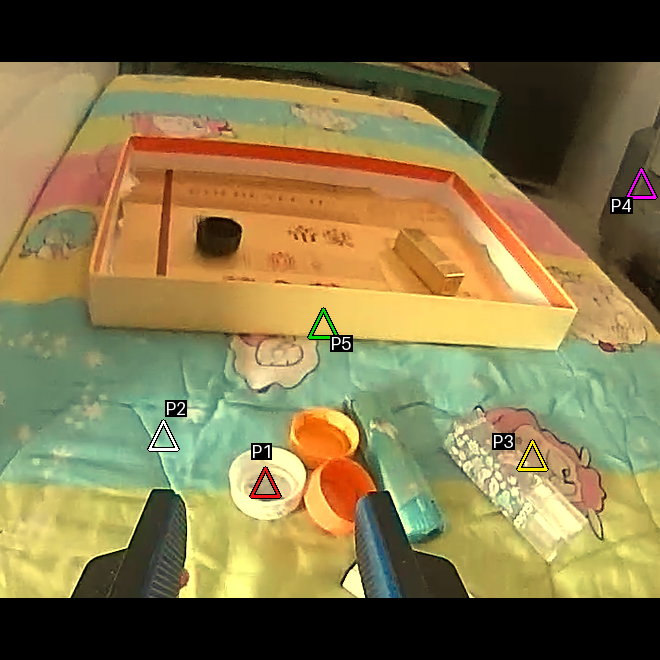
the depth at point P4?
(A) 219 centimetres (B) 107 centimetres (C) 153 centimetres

C

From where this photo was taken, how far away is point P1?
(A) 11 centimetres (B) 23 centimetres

B

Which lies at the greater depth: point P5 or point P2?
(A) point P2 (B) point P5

B

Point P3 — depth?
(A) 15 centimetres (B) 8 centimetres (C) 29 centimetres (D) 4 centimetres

C

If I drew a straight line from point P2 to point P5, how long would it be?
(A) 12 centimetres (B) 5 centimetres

A

